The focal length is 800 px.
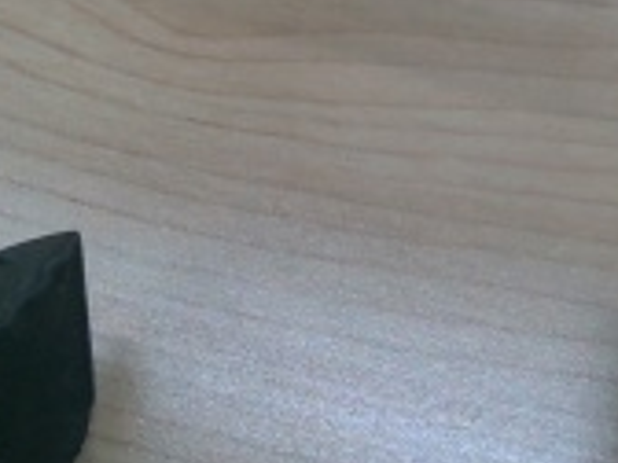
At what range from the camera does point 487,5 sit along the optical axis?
13.7 centimetres

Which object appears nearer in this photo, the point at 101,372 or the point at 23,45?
the point at 101,372

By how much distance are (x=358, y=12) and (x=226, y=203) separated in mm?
43

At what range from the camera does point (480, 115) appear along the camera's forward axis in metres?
0.125

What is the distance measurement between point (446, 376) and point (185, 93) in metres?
0.061

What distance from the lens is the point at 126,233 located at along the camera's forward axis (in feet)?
0.381

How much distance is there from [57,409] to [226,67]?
6.8 centimetres

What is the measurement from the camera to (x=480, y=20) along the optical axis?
0.443 ft

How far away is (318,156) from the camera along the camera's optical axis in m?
0.122

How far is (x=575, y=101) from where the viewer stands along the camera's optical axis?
126 mm

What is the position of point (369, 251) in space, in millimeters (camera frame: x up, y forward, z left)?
(-3, 114, -9)

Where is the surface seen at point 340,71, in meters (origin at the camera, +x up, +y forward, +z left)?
(0.026, 0.130, -0.005)

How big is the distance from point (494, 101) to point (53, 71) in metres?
0.072

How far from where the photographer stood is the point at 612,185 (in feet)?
0.390

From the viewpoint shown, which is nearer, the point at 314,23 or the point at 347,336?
the point at 347,336

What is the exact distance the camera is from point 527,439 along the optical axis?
0.330 ft

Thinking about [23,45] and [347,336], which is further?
[23,45]

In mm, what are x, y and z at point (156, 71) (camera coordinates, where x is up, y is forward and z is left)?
(26, 131, 25)

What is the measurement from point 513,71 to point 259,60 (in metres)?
0.041

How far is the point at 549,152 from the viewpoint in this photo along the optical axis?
0.122 meters

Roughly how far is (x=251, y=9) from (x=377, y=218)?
0.151 feet
